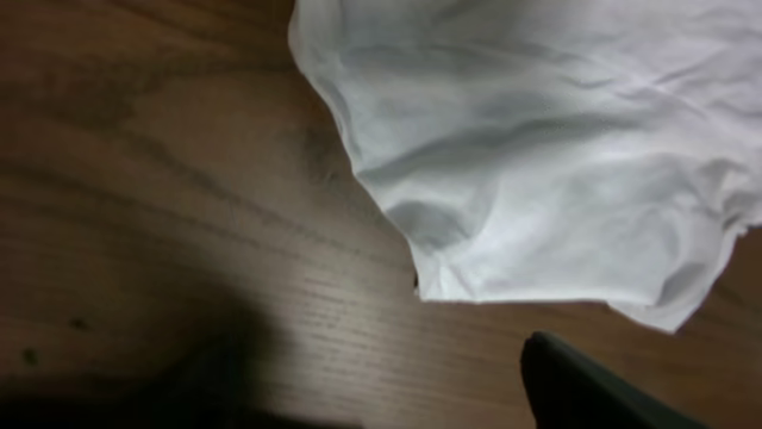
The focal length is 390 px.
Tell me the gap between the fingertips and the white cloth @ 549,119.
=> 5.4 inches
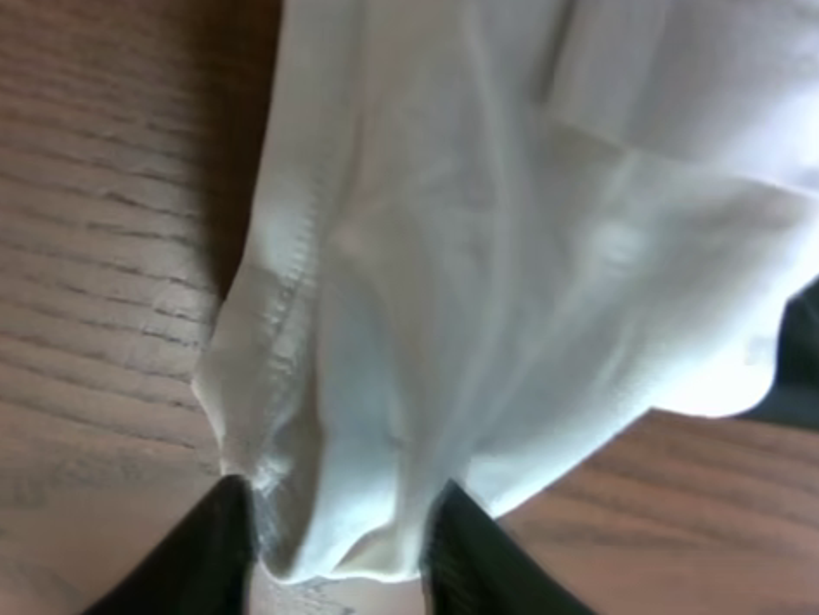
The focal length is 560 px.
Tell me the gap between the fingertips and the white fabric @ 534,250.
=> 2.1 inches
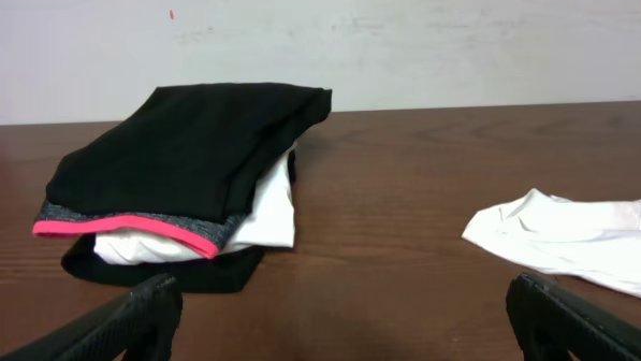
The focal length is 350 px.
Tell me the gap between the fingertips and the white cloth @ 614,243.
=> 13.0 inches
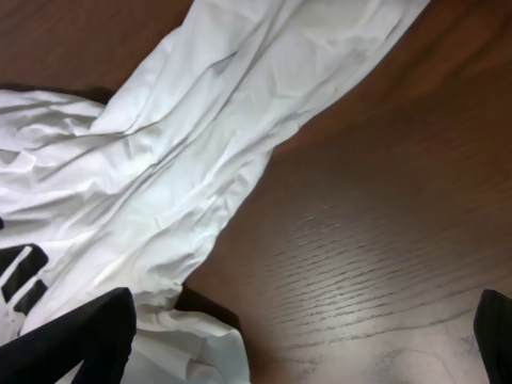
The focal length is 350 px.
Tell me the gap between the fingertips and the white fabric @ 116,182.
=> 9.8 inches
